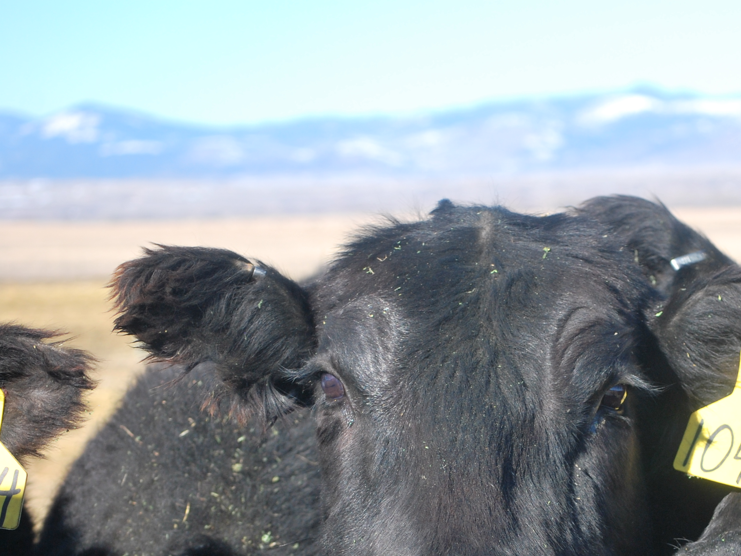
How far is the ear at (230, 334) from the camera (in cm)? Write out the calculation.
Edges: (115, 272), (310, 393)
Actual size ≈ 18.8 cm
Size in pixels = sqrt((310 - 115)^2 + (393 - 272)^2) = 229 px
Focal length ≈ 3490 px
Depth = focal length * actual size / size in pixels = 3490 * 18.8 / 229 = 286.5 cm
